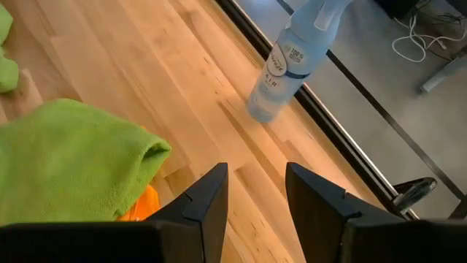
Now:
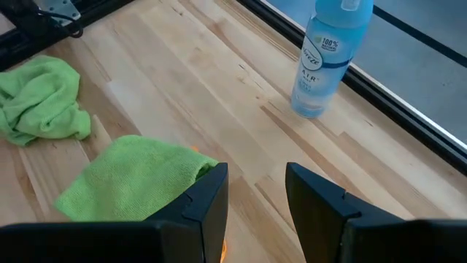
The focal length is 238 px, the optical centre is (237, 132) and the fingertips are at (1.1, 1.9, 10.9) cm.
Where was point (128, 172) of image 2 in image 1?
[62, 140]
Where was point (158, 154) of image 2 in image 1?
[102, 126]
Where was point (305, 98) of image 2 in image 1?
[262, 101]
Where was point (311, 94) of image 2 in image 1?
[268, 99]
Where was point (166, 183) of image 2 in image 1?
[108, 157]
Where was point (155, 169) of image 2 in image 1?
[97, 141]
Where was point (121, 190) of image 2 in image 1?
[49, 157]
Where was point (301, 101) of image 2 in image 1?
[258, 104]
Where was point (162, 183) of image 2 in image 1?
[103, 156]
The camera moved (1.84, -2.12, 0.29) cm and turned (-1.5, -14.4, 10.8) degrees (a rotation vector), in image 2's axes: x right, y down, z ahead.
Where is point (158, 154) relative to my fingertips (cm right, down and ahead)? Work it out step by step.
Match in image 1: (102, 126)
Lens distortion: small, but the parallax is too slight for a reliable depth
Depth ≈ 32.2 cm
Right of the camera = (x - centre x) · depth / focal length = (158 - 237) · 32.2 / 238 = -10.7 cm
Down from the camera = (y - centre y) · depth / focal length = (154 - 132) · 32.2 / 238 = 3.0 cm
From the fingertips = (right, down, depth) - fingertips = (-10.7, 3.0, 32.2) - (1.1, 1.9, 10.9) = (-11.8, 1.1, 21.3) cm
Between the fingers? no
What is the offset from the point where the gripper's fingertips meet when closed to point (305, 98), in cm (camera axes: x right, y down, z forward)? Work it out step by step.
Match in image 1: (262, 101)
Lens distortion: small, but the parallax is too slight for a reliable depth
Depth ≈ 33.4 cm
Right of the camera = (x - centre x) · depth / focal length = (305 - 237) · 33.4 / 238 = 9.5 cm
Down from the camera = (y - centre y) · depth / focal length = (98 - 132) · 33.4 / 238 = -4.8 cm
From the fingertips = (right, down, depth) - fingertips = (9.5, -4.8, 33.4) - (1.1, 1.9, 10.9) = (8.4, -6.7, 22.5) cm
Between the fingers? no
